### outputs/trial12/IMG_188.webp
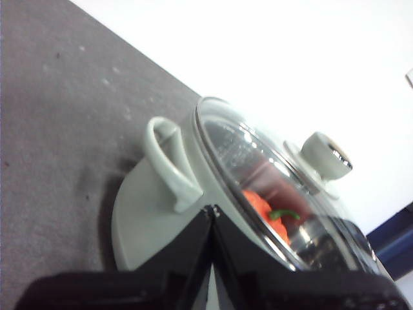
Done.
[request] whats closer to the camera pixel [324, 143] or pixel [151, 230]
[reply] pixel [151, 230]
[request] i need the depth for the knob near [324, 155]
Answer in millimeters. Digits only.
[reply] 258
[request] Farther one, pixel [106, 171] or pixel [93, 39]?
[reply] pixel [93, 39]
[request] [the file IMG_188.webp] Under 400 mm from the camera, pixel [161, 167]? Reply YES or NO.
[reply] YES.
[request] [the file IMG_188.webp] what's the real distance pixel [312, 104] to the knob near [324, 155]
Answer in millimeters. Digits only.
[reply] 709
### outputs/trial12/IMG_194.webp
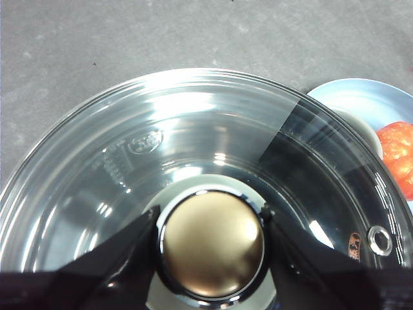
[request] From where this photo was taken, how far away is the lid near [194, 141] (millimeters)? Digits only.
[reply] 191
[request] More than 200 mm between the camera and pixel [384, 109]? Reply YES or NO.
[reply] YES.
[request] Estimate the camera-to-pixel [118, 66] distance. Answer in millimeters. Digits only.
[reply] 374
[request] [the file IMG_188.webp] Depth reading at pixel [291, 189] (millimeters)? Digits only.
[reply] 342
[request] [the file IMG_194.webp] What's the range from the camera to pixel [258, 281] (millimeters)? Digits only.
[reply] 104
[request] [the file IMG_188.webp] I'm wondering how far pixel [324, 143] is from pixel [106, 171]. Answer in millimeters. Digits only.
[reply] 232
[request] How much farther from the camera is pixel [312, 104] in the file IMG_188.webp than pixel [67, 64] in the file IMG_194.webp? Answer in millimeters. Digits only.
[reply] 540
